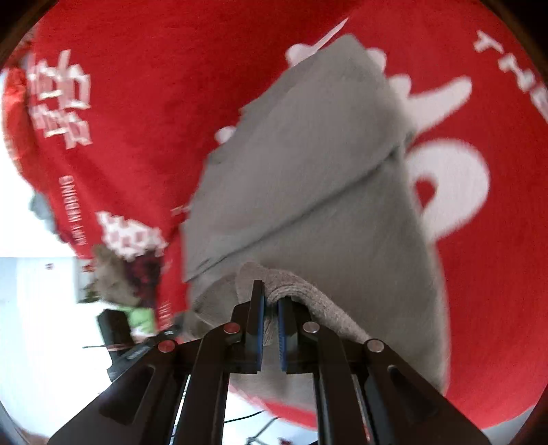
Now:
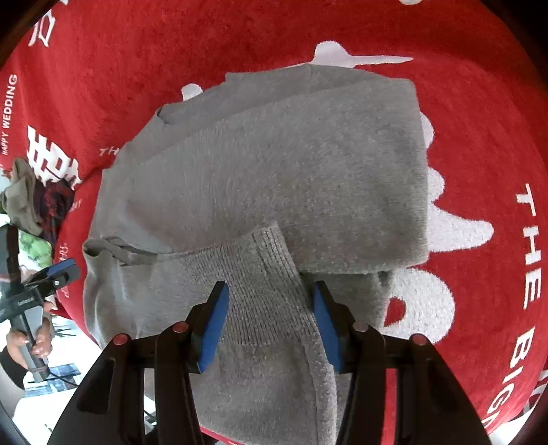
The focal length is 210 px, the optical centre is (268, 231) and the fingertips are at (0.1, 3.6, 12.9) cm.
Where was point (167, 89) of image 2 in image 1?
[204, 140]
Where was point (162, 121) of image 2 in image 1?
[215, 163]
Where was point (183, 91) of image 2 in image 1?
[218, 136]
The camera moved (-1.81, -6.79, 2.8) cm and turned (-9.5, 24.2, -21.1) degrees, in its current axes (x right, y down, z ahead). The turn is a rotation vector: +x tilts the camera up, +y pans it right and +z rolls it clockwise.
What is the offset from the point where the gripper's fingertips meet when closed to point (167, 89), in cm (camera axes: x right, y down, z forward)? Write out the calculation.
Match in image 1: (204, 140)
Lens distortion: too large to triangulate
Estimated depth ≈ 19.8 cm
Right of the camera ≈ -12.9 cm
Down from the camera ≈ -17.9 cm
Offset = (right, down, depth) − fingertips = (-12.9, -17.9, 19.8) − (0.1, 3.6, 12.9) = (-13.0, -21.5, 6.9) cm
Between the fingers? no
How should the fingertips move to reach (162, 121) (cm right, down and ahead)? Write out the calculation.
Match in image 1: (215, 163)
Lens distortion: too large to triangulate
Estimated depth ≈ 22.4 cm
Right of the camera ≈ -14.0 cm
Down from the camera ≈ -14.5 cm
Offset = (right, down, depth) − fingertips = (-14.0, -14.5, 22.4) − (0.1, 3.6, 12.9) = (-14.1, -18.1, 9.5) cm
Between the fingers? no
